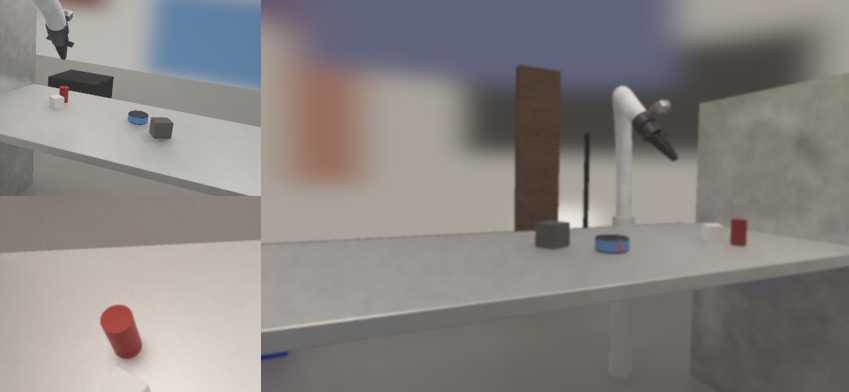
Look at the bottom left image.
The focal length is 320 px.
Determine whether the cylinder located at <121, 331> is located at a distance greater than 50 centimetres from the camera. no
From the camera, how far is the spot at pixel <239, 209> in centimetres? 148.3 centimetres
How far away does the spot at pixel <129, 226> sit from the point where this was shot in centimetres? 155.5 centimetres
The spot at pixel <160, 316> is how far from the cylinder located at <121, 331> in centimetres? 10.2 centimetres
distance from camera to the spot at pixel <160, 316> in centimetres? 45.6 centimetres
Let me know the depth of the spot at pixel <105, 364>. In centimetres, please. 42.6 centimetres
